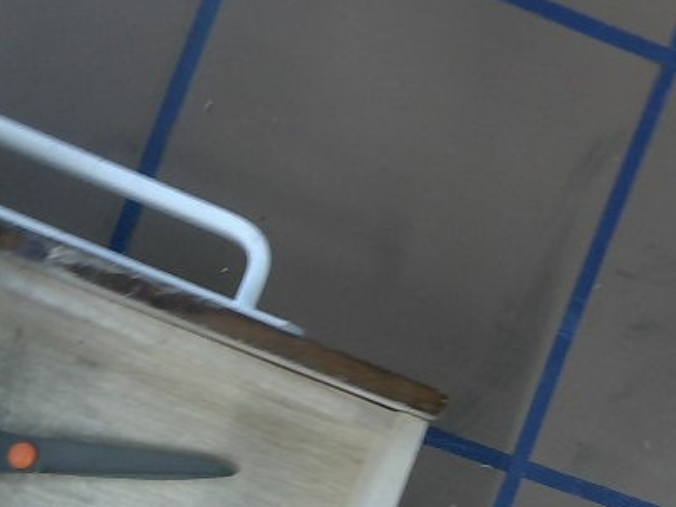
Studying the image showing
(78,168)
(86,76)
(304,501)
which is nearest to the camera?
(78,168)

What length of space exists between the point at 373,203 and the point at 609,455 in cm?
19.1

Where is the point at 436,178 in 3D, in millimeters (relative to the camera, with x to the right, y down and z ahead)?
(53, -40, 419)

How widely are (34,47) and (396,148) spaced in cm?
19.4

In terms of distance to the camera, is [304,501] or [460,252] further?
[460,252]

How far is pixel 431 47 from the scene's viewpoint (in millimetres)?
419

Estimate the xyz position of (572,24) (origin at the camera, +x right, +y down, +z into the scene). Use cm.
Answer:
(12.6, -12.3, 42.1)

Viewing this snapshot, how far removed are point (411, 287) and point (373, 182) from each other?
6.0 cm

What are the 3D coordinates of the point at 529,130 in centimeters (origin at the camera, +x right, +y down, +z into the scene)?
(10.3, -6.6, 42.1)

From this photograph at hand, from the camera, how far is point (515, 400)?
420mm

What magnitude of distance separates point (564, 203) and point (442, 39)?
0.110m

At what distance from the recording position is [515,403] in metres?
0.420

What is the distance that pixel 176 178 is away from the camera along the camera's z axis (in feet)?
1.360

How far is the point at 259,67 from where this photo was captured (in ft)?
1.364

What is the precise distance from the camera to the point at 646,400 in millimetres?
423

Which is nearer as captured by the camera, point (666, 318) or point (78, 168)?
point (78, 168)

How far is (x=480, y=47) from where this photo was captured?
16.52 inches

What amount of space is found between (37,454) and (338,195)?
197 mm

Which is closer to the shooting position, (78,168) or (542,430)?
(78,168)

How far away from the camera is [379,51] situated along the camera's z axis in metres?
0.418

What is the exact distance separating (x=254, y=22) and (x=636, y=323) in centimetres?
26.2

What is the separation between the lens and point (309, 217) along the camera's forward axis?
1.367ft

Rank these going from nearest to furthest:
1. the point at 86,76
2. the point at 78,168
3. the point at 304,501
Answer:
the point at 78,168 < the point at 304,501 < the point at 86,76
